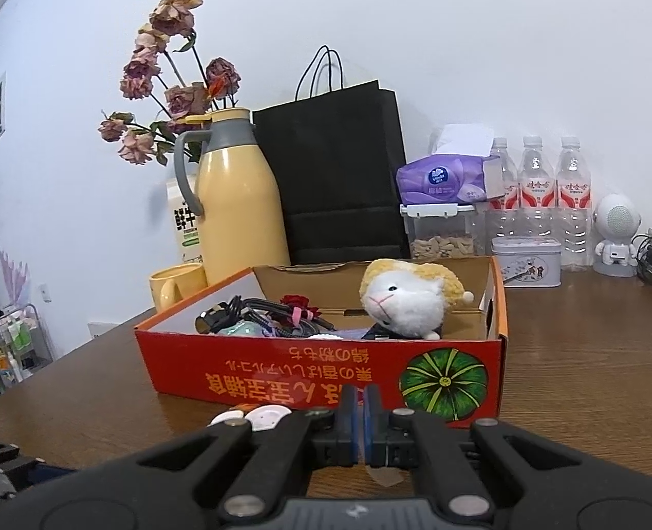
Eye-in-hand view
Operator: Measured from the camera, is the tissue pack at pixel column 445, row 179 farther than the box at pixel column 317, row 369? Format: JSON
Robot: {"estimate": true}
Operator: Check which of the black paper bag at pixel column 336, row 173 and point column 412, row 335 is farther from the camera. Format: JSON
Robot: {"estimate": "black paper bag at pixel column 336, row 173"}
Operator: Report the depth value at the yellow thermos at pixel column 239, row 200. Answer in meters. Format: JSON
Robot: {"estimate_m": 0.535}
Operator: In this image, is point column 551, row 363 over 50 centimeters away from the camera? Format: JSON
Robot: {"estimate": false}
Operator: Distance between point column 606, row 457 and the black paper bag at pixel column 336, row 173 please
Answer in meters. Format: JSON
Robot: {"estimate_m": 0.536}
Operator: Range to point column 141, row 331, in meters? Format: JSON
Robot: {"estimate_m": 0.327}
